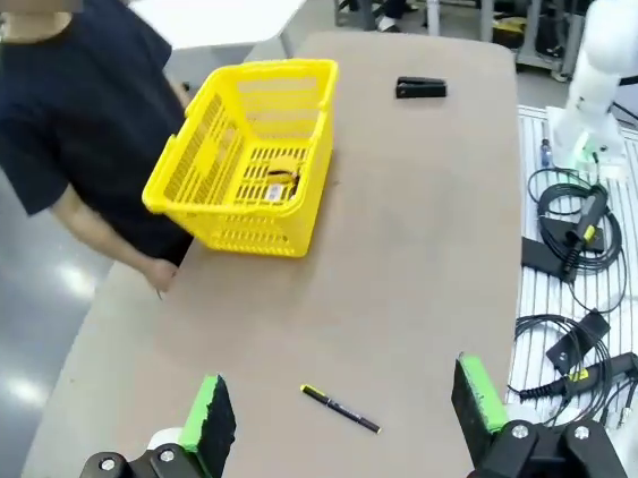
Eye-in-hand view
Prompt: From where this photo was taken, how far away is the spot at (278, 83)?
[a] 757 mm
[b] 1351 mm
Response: a

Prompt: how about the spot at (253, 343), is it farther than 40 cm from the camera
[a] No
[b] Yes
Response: b

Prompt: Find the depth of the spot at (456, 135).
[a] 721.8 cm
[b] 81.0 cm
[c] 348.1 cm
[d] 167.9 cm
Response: b

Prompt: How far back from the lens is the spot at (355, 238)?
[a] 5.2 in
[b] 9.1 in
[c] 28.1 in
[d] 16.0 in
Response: c

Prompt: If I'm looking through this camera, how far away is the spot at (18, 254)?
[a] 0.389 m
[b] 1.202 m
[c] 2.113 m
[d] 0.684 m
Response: c

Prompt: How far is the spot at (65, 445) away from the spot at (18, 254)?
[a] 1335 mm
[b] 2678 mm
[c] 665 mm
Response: a

